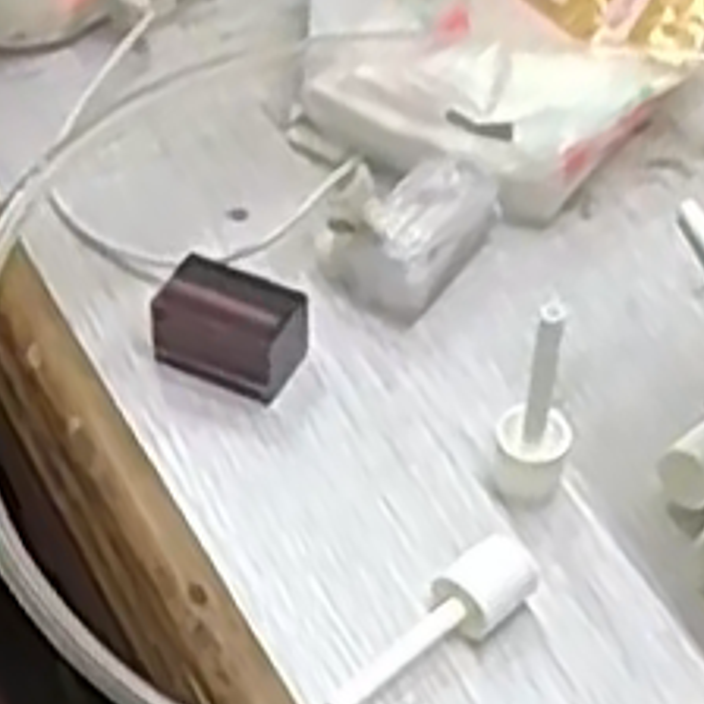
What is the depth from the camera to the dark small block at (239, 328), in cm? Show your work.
Edge pixels: (152, 297), (304, 357)
Real size across the line of sight ≈ 4.6 cm
Apparent size = sqrt((304 - 152)^2 + (357 - 297)^2) = 163 px
Focal length ≈ 1770 px
Distance = focal length * real size / apparent size = 1770 * 4.6 / 163 = 50.0 cm
